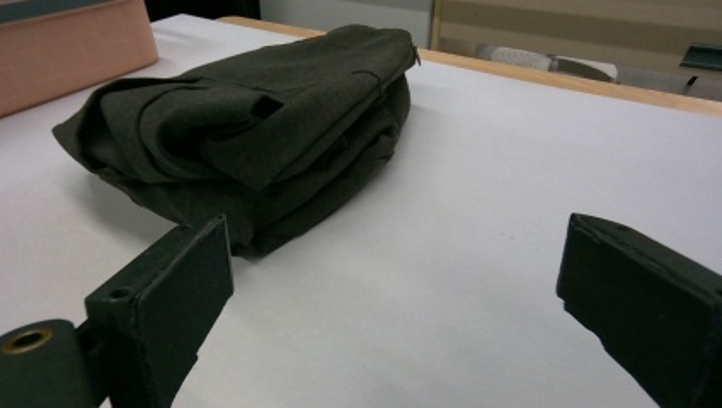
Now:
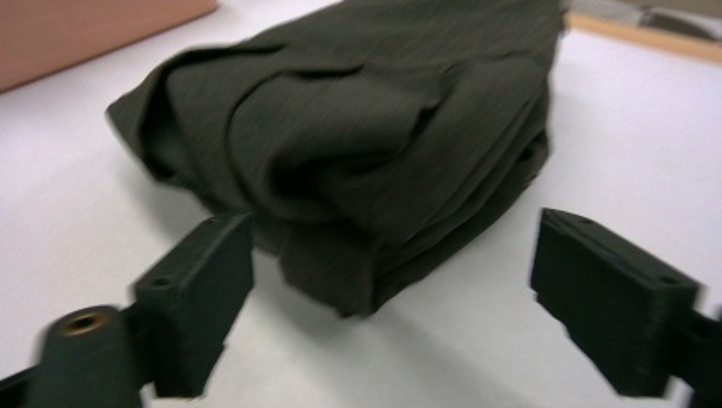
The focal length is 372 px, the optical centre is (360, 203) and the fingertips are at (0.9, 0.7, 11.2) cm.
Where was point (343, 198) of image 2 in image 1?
[215, 156]
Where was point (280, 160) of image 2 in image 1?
[166, 128]
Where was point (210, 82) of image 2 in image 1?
[132, 96]
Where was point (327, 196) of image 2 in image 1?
[207, 158]
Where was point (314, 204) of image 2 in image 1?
[200, 166]
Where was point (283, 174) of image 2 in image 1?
[172, 141]
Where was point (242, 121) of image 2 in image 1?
[148, 113]
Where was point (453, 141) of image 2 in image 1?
[296, 121]
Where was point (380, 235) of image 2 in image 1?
[244, 181]
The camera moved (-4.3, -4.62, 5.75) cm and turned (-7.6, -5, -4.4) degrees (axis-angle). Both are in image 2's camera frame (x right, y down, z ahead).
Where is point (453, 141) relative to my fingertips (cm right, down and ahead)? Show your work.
Same point in image 1: (296, 121)
Lens distortion: small
Corrected for the turn = (296, 121) rotated by (7.6, 5, 4.4) degrees = (336, 65)
Parallax in x = 336 - 453 = -117 px
Pixels from centre = 336 - 360 = -24 px
Depth = (focal length * move right - pixels from centre * move ahead) / parallax = (372 * (-4.3) - (-24) * 5.75) / (-117) = (-1599.6 - (-138)) / (-117) = -1461.6 / (-117) = 12.5 cm
Right of the camera = (x - centre x) * depth / focal length = (453 - 360) * 12.5 / 372 = 3.1 cm
Down from the camera = (y - centre y) * depth / focal length = (141 - 203) * 12.5 / 372 = -2.1 cm
From the fingertips = (right, down, depth) - fingertips = (3.1, -2.1, 12.5) - (0.9, 0.7, 11.2) = (2.2, -2.8, 1.3) cm
Would the fingertips close on that exact spot? no
